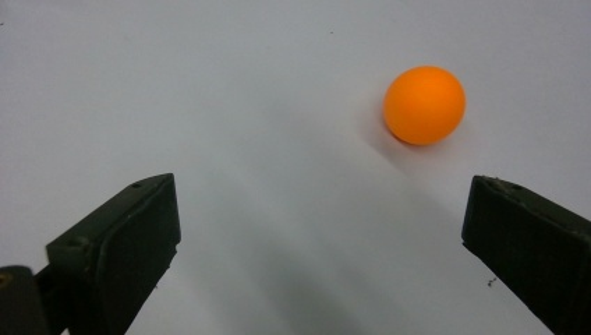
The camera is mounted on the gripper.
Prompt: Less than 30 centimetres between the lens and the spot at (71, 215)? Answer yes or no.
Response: yes

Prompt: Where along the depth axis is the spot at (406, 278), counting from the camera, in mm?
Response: 140 millimetres

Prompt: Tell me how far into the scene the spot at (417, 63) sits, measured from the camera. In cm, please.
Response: 19.3 centimetres

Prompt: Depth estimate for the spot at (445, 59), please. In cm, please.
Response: 19.6 centimetres

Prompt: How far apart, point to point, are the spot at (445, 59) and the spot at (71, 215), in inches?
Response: 9.1 inches

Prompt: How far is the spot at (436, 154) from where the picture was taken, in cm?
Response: 16.7 centimetres

